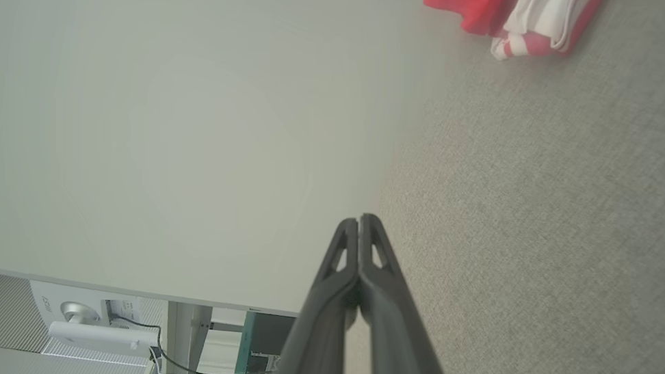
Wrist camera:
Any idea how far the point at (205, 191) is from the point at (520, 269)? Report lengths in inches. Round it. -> about 30 in
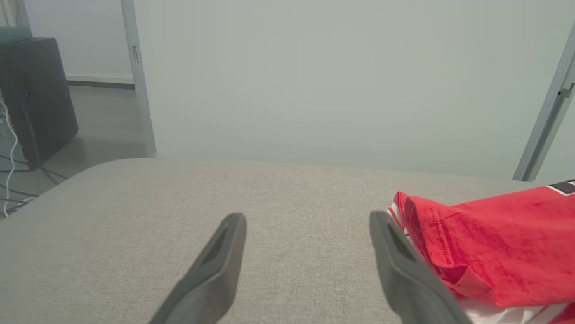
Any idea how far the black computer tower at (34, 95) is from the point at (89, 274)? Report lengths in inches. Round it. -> about 54 in
